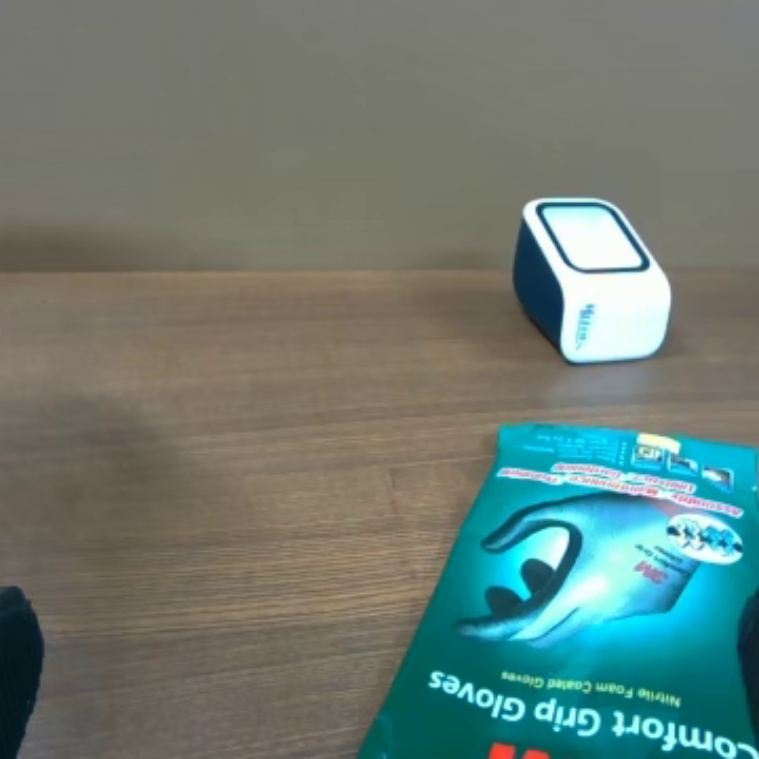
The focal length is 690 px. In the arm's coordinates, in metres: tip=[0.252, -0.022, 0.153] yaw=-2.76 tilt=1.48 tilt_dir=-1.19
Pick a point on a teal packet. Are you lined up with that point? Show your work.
Teal packet: pixel (572, 660)
Where the gripper would land if it went straight down: below the image
Gap right in the image ≈ 0.079 m
Gap up in the image ≈ 0.105 m
Image right, in the arm's axes = (cos(yaw), sin(yaw)) = (cos(-2.76), sin(-2.76)) = (-0.928, -0.372)
Image up, in the arm's axes = (-sin(yaw), cos(yaw)) = (0.372, -0.928)
Move = gap right × image right + gap up × image up = 0.079 × (-0.928, -0.372) + 0.105 × (0.372, -0.928) = (-0.034, -0.127) m
Target = tip + move = (0.252, -0.022) + (-0.034, -0.127) = (0.218, -0.149) m
Length of the move = √((-0.034)² + (-0.127)²) = 0.131 m
Lined up (within 0.02 m)? 0.131 ≥ 0.02, so no
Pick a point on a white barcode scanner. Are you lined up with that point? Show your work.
White barcode scanner: pixel (591, 283)
Where the gripper would land if it went straight down: below the image
Gap right in the image ≈ 0.145 m
Gap up in the image ≈ 0.388 m
Image right, in the arm's axes = (cos(yaw), sin(yaw)) = (cos(-2.76), sin(-2.76)) = (-0.928, -0.372)
Image up, in the arm's axes = (-sin(yaw), cos(yaw)) = (0.372, -0.928)
Move = gap right × image right + gap up × image up = 0.145 × (-0.928, -0.372) + 0.388 × (0.372, -0.928) = (0.010, -0.414) m
Target = tip + move = (0.252, -0.022) + (0.010, -0.414) = (0.262, -0.436) m
Length of the move = √(0.010² + (-0.414)²) = 0.414 m
Lined up (within 0.02 m)? 0.414 ≥ 0.02, so no
